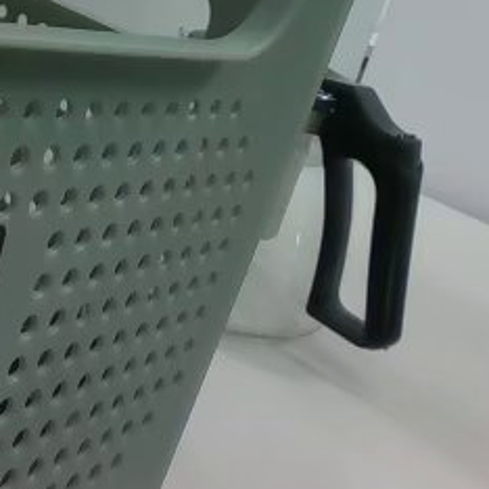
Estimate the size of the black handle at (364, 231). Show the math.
Actual size ≈ 10.8 cm
Edges: (359, 345), (372, 91)
Apparent size = sqrt((372 - 359)^2 + (345 - 91)^2) = 254 px
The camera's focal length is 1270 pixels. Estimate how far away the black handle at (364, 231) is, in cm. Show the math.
Depth = focal length * actual size / apparent size = 1270 * 10.8 / 254 = 54.0 cm
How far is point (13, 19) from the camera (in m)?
0.468
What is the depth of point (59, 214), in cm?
27.5
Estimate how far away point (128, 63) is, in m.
0.272
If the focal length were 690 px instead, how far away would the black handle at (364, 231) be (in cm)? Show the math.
Depth = focal length * actual size / apparent size = 690 * 10.8 / 254 = 29.3 cm
